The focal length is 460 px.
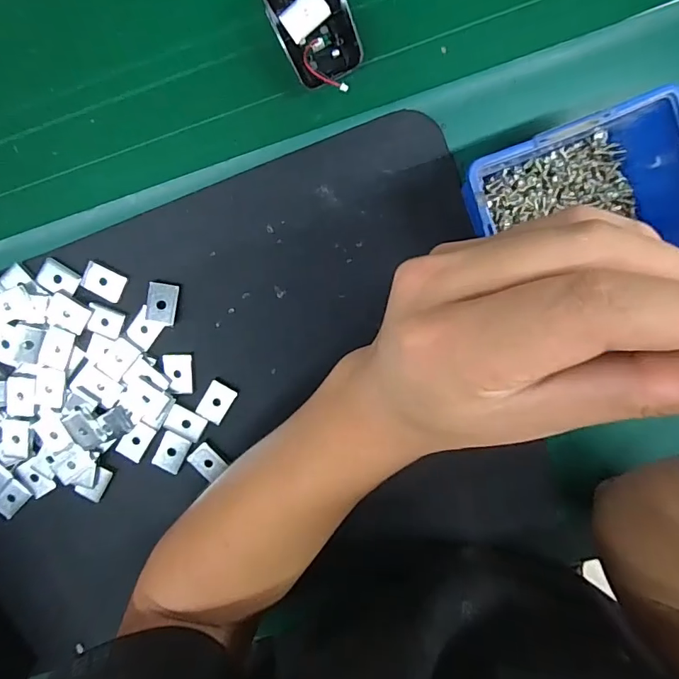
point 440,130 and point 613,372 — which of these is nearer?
point 613,372

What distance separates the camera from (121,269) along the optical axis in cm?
29.8

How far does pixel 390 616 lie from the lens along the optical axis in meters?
0.335

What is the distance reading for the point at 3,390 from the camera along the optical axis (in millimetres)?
306

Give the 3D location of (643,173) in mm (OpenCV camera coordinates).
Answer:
(172, -98, 282)

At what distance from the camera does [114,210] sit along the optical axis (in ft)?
0.955

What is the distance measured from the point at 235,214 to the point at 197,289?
0.190 feet

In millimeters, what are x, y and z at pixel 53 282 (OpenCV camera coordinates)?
(-197, -39, 291)

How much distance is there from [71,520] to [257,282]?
22.6cm

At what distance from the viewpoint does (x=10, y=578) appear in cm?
34.0

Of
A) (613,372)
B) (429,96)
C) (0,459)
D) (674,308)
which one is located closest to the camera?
(674,308)

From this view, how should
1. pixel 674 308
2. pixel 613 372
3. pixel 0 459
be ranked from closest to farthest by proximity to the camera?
1. pixel 674 308
2. pixel 613 372
3. pixel 0 459

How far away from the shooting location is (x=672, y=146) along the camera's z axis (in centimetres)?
25.9

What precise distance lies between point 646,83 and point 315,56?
0.207 metres

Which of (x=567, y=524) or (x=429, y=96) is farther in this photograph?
(x=567, y=524)

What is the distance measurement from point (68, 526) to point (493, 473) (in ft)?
1.030

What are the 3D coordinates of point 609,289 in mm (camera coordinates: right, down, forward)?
(62, -13, 116)

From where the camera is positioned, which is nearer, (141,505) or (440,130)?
(440,130)

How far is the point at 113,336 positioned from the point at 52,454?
0.096 m

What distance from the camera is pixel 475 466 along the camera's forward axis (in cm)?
36.7

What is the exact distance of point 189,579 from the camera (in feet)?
0.840

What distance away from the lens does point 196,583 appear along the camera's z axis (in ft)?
0.831

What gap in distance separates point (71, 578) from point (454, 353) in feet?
1.179
